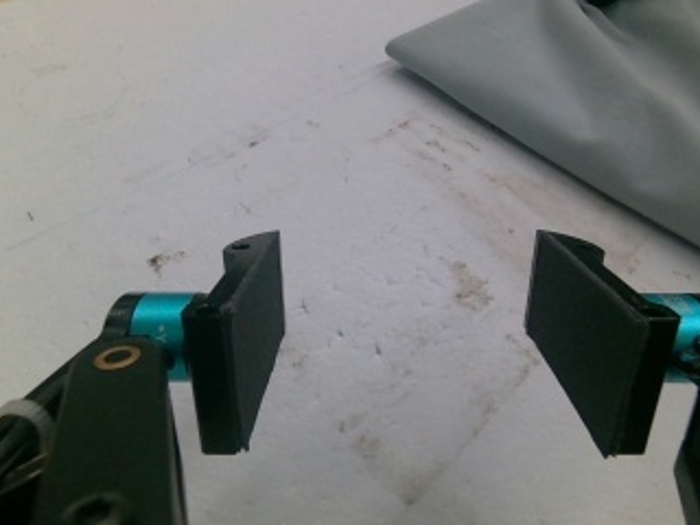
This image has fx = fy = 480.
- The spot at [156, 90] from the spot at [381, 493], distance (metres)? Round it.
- Just about 0.22 metres.
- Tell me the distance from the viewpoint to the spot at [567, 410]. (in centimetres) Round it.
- The camera is 15 centimetres from the spot at [567, 410].
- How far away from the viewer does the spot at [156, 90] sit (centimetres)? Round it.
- Roughly 25 centimetres from the viewpoint.
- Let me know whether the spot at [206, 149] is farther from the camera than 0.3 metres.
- No
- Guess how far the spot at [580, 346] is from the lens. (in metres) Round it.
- About 0.09 metres from the camera.
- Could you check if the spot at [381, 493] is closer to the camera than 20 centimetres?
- Yes
